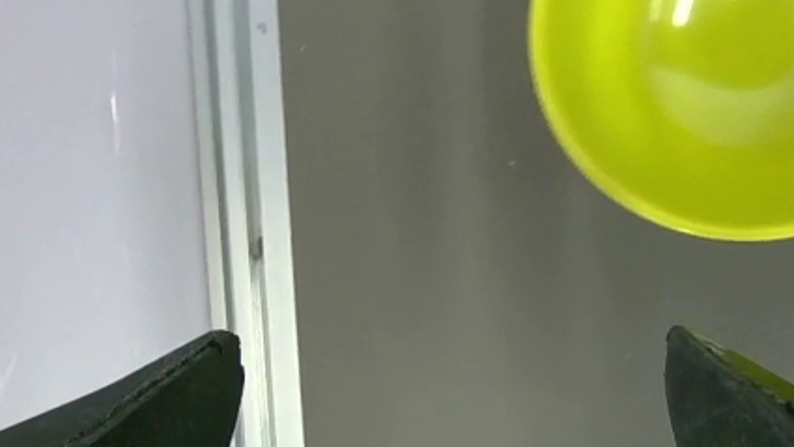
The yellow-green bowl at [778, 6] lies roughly 5.6 in from the fingertips.
